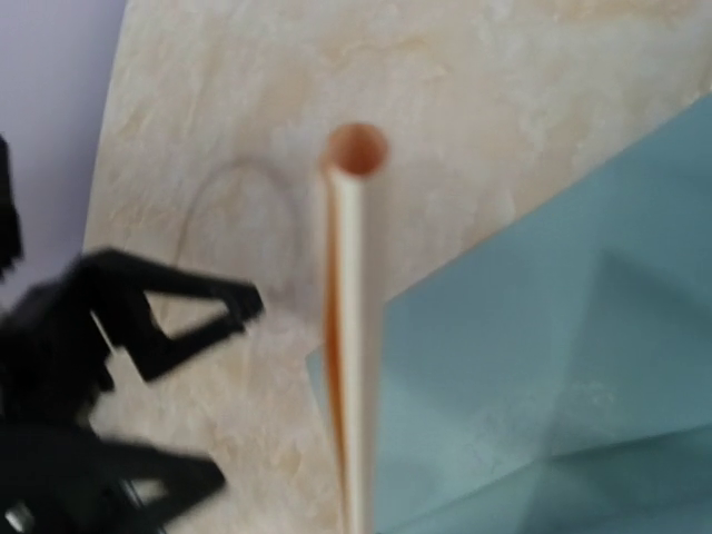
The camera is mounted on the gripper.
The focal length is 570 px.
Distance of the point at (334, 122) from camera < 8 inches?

no

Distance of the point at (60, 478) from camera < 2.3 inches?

no

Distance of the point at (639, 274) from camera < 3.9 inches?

no

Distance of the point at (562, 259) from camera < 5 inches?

no

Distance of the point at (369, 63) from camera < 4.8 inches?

no

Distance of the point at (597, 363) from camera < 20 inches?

yes

